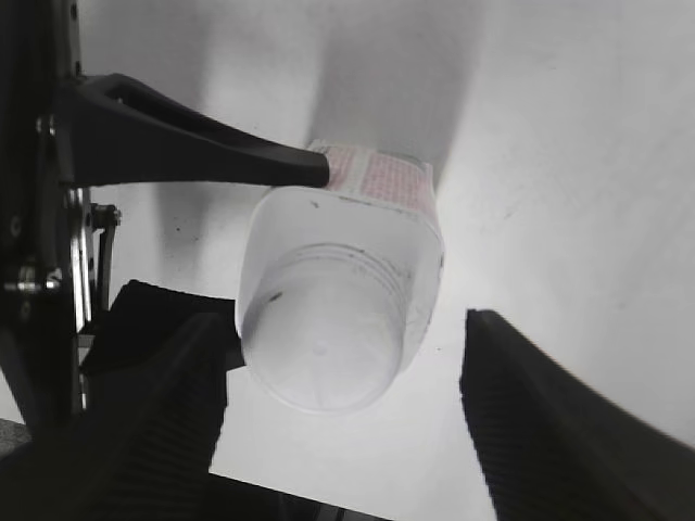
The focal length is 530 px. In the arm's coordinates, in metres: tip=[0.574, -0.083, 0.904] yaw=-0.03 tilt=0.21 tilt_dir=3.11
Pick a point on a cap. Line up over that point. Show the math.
Cap: pixel (327, 345)
Where the gripper would land: (348, 341)
Offset right in the image: about -0.005 m
Offset up in the image: about -0.002 m
Image right, in the arm's axes = (cos(yaw), sin(yaw)) = (cos(-0.03), sin(-0.03)) = (1.000, -0.030)
Image up, in the arm's axes = (-sin(yaw), cos(yaw)) = (0.030, 1.000)
Move = offset right * image right + offset up * image up = -0.005 * (1.000, -0.030) + (-0.002) * (0.030, 1.000) = (-0.005, -0.002) m
Goal = tip + move = (0.574, -0.083) + (-0.005, -0.002) = (0.569, -0.085) m
Length of the move = sqrt((-0.005)^2 + (-0.002)^2) = 0.005 m
Lined up before the move (within 0.02 m)? 0.005 < 0.02, so yes
